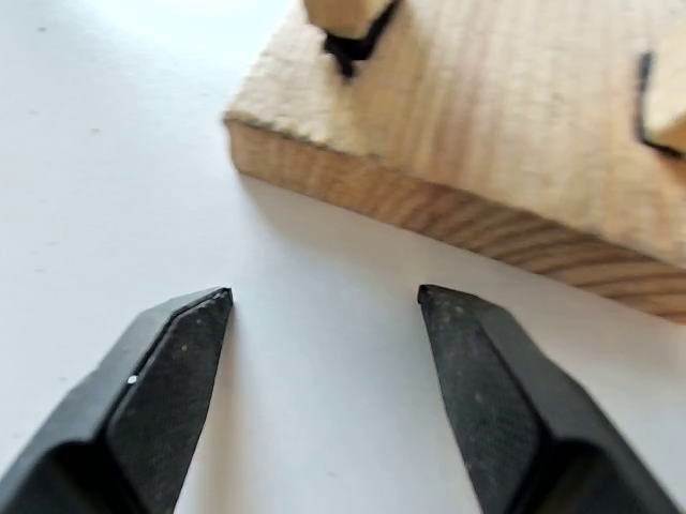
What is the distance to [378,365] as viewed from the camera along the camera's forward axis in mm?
95

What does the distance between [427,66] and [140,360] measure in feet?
0.350

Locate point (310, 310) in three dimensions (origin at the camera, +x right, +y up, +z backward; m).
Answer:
(-0.008, -0.011, -0.100)

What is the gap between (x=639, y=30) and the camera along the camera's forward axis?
11.0 cm

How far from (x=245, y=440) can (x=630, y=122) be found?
0.144 metres

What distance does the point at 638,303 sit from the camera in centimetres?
10.3

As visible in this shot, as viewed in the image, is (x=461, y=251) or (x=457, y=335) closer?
(x=457, y=335)

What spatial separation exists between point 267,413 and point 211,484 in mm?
21

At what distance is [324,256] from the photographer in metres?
0.106

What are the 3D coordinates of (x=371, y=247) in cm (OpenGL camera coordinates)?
(1.1, 0.9, -10.7)

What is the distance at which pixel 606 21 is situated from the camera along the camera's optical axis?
0.110 m

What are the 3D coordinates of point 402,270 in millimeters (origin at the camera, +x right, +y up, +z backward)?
(21, 2, -105)

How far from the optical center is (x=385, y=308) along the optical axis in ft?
0.331

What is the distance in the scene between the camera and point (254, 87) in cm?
9.2

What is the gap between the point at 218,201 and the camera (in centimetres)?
10.9

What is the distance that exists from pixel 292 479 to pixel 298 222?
0.075m

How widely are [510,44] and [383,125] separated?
0.182ft

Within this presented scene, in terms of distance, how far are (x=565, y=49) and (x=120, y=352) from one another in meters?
0.151

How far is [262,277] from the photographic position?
0.336ft
